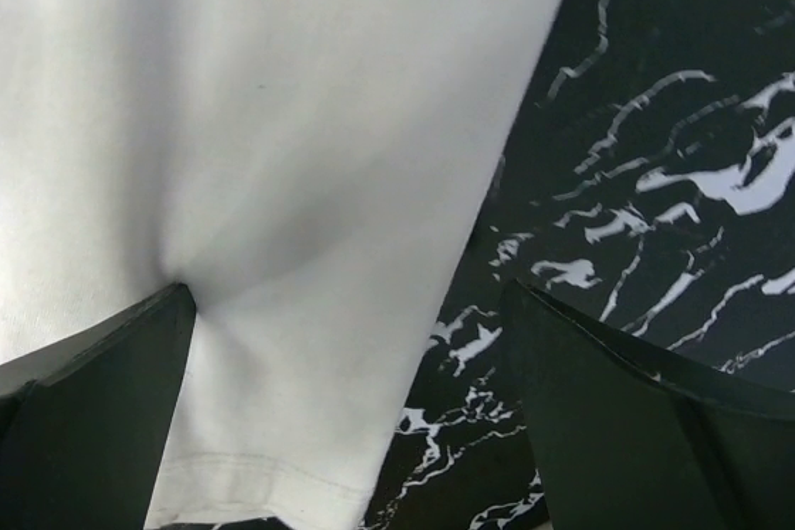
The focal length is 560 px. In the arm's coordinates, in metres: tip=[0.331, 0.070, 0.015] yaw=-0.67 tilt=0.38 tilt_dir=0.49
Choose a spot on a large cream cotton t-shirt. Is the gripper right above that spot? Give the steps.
Large cream cotton t-shirt: at (237, 85)
Going straight down, the gripper lands at: (336, 280)
Offset right in the picture ≈ -0.021 m
Offset up in the picture ≈ 0.055 m
Picture right, in the arm's axes = (cos(yaw), sin(yaw)) = (cos(-0.67), sin(-0.67)) = (0.784, -0.621)
Picture up, in the arm's axes = (-sin(yaw), cos(yaw)) = (0.621, 0.784)
Move = offset right × picture right + offset up × picture up = -0.021 × (0.784, -0.621) + 0.055 × (0.621, 0.784) = (0.018, 0.056) m
Target = tip + move = (0.331, 0.070) + (0.018, 0.056) = (0.349, 0.126) m
Length of the move = √(0.018² + 0.056²) = 0.059 m
Lined up (within 0.02 m)? 0.059 ≥ 0.02, so no
